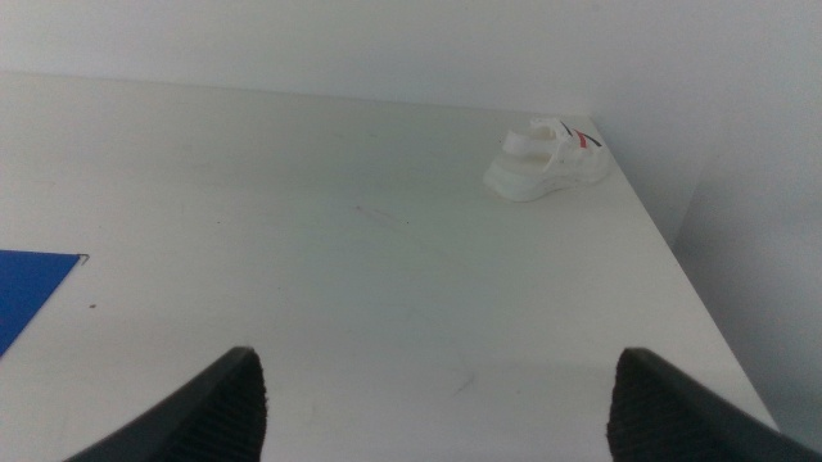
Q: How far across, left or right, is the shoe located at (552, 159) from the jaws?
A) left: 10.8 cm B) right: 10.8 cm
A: B
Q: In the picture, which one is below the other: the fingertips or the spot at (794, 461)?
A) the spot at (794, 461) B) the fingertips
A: A
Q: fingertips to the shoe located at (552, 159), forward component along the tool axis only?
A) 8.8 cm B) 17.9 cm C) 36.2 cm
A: C
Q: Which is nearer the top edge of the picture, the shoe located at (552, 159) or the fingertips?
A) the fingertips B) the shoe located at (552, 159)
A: B
